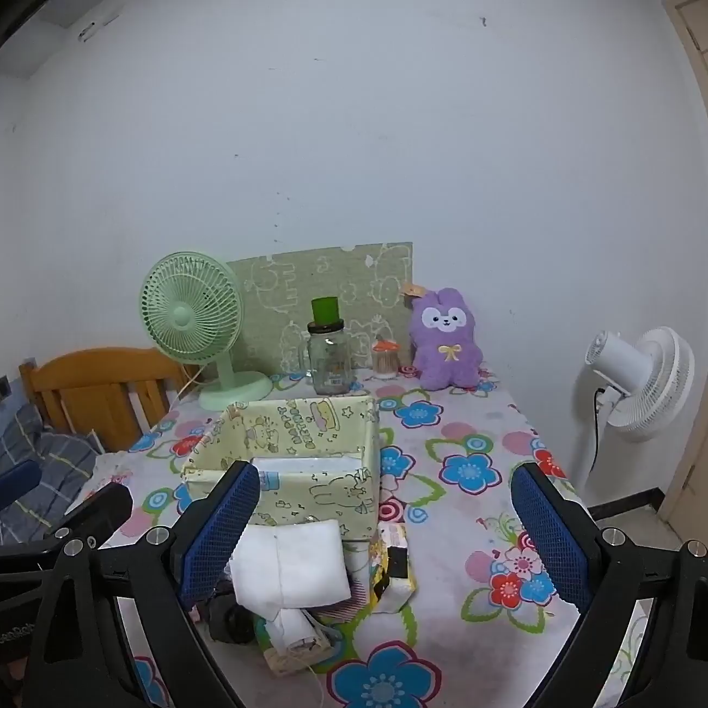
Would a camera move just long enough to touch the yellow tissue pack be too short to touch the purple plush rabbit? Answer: Yes.
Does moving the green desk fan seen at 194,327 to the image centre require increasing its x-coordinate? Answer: Yes.
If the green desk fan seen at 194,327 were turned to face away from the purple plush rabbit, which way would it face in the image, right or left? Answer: Left.
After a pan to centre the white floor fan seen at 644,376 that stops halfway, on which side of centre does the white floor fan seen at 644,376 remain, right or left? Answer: Right.
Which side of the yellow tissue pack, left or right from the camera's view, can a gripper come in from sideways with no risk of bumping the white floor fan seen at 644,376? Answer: Left.
